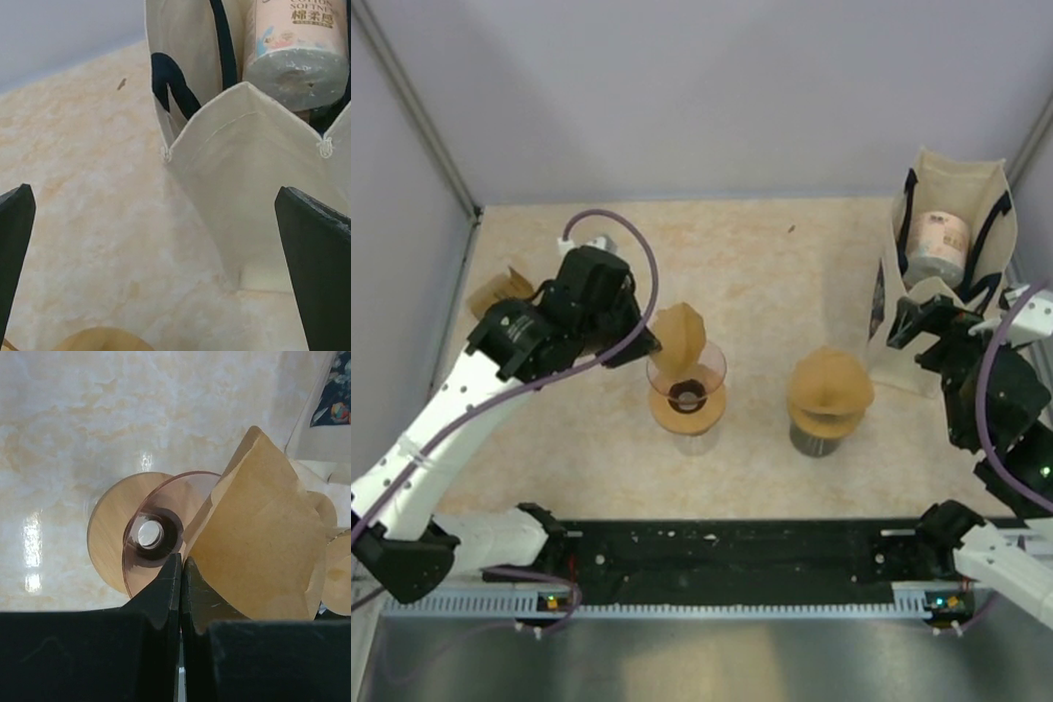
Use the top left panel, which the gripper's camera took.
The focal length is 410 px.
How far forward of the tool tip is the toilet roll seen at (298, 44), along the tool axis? Depth-wise, along the approach, the toilet roll seen at (298, 44) lies in front of the fingers by 24.0 centimeters.
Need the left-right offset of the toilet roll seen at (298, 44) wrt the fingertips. The sideways correction needed to align the end effector with the toilet roll seen at (298, 44) is 13.2 centimeters to the right.
